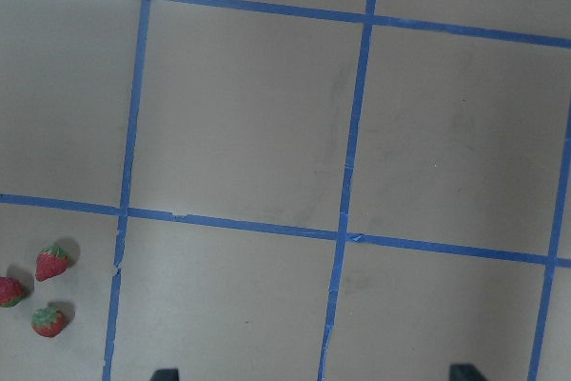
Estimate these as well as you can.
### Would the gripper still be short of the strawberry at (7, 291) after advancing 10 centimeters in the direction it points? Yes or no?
Yes.

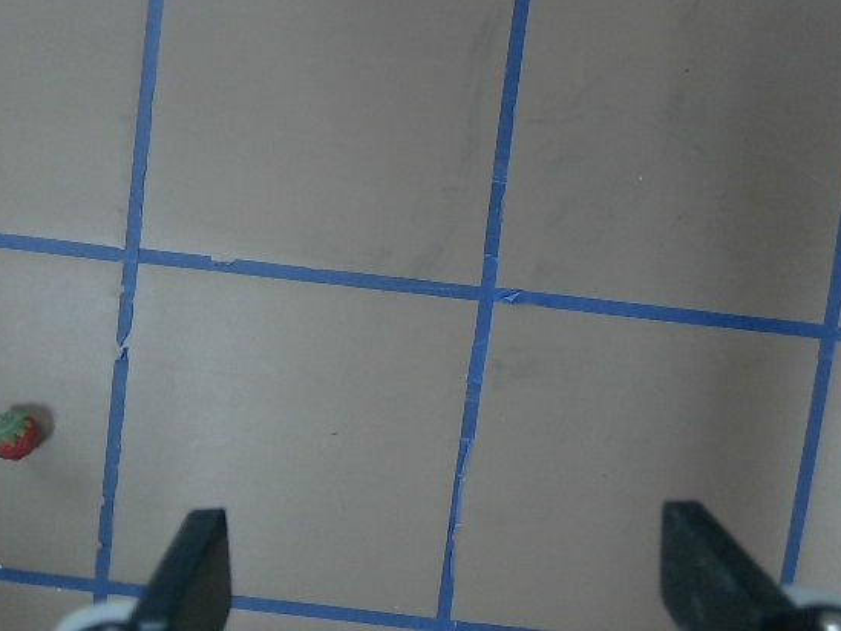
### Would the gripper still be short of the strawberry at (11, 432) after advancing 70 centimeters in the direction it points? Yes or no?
No.

